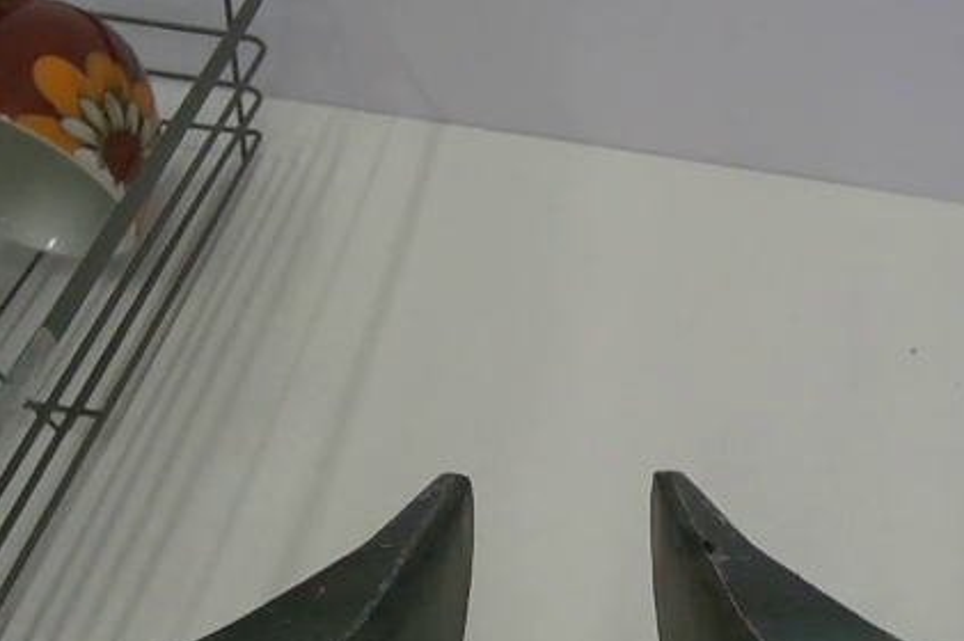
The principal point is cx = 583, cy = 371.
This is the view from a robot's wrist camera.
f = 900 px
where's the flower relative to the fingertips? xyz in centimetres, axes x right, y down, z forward [-19.1, -12.2, 21.5]
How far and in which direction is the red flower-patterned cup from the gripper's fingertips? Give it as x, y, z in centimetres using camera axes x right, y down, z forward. [-20.3, -11.6, 19.5]
